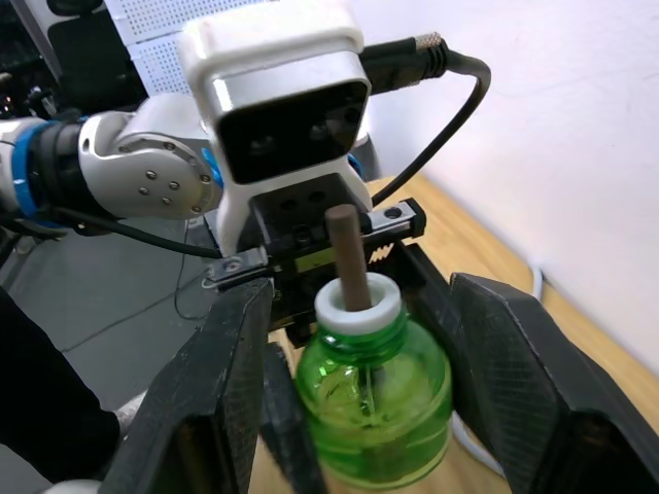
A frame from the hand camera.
Where along the depth axis is the point at (x=569, y=344), counting from the camera in mm?
Answer: 65mm
If you stretched a string from the point at (x=291, y=391) straight to the point at (x=217, y=279), how long would it be in mm?
Answer: 42mm
Is the point at (x=465, y=465) nearer the camera than the point at (x=342, y=368) is? Write 1 for yes and 0 for no.
Answer: 0
For my depth test, please say which of the point at (x=177, y=108) and the point at (x=291, y=391) is the farther object.
Answer: the point at (x=177, y=108)
